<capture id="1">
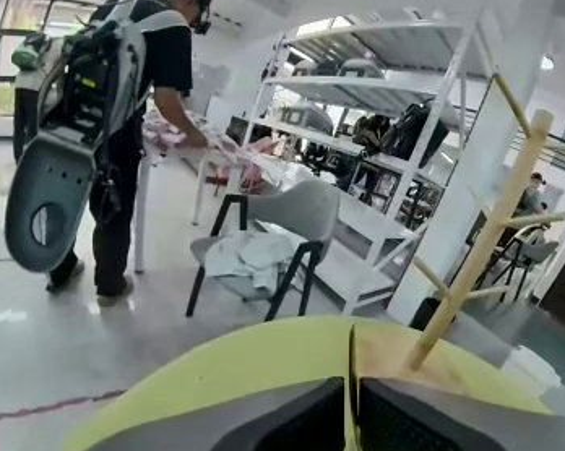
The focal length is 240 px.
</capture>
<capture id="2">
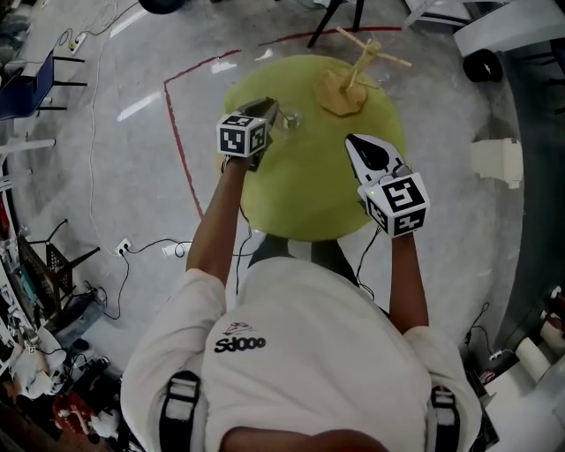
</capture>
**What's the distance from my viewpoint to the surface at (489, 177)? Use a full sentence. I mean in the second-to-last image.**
The camera depth at the surface at (489, 177) is 118.6 cm.

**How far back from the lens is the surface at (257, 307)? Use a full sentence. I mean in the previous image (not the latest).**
The z-distance from the camera to the surface at (257, 307) is 146.5 cm.

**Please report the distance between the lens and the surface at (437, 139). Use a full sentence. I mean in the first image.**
From where the picture was taken, the surface at (437, 139) is about 113.1 cm away.

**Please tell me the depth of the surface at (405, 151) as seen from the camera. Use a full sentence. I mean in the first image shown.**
The surface at (405, 151) has a depth from the camera of 116.2 cm.

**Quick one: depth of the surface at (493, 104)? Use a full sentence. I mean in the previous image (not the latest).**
The surface at (493, 104) appears at a camera distance of 111.9 cm.

